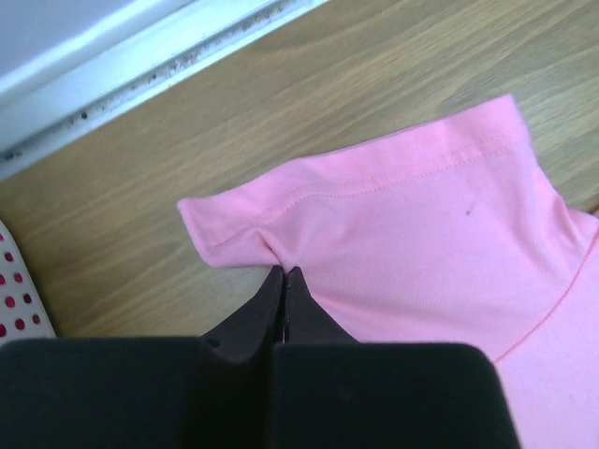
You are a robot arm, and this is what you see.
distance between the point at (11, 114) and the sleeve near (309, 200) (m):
0.180
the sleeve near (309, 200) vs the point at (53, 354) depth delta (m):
0.146
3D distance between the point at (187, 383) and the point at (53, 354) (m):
0.013
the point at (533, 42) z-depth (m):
0.173
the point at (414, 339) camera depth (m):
0.181
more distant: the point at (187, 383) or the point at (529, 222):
point at (529, 222)
